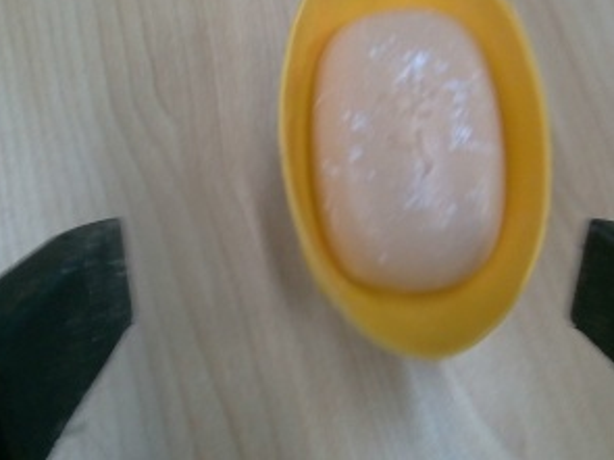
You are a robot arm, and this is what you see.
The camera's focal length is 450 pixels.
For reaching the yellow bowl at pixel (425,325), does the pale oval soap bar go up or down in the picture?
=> Down.
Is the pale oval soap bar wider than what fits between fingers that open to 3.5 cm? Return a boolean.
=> True
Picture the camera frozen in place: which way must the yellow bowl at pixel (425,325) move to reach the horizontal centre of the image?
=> Left.
